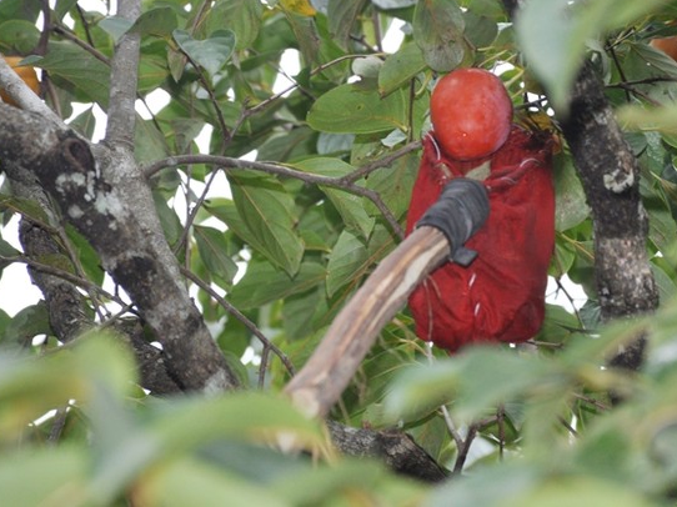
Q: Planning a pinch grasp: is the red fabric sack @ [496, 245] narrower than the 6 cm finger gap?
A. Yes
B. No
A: B
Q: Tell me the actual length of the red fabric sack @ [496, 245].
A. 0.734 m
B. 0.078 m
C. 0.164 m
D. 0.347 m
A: C
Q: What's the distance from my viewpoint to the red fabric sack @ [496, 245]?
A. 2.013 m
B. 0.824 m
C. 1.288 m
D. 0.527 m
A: C
